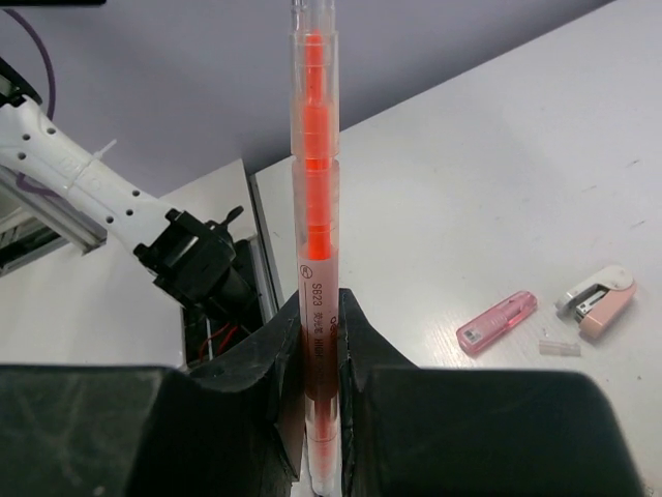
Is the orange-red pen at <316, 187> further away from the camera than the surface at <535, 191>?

No.

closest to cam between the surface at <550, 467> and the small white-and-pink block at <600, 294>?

surface at <550, 467>

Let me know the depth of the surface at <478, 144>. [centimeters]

54.3

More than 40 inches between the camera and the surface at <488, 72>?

No.

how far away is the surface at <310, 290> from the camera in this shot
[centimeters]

9.9

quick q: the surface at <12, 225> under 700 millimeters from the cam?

No.

